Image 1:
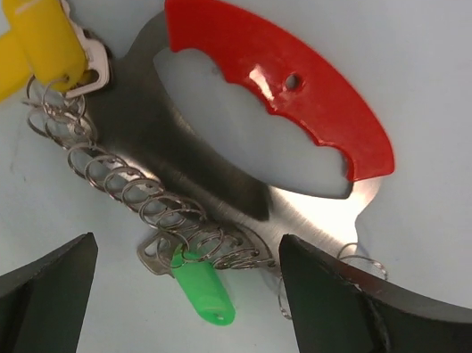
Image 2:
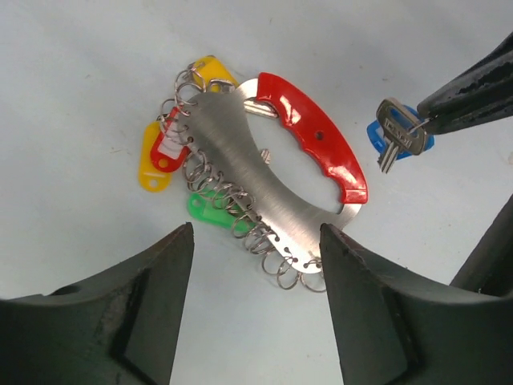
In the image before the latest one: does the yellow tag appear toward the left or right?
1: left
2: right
1
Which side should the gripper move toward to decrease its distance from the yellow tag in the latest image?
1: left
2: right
1
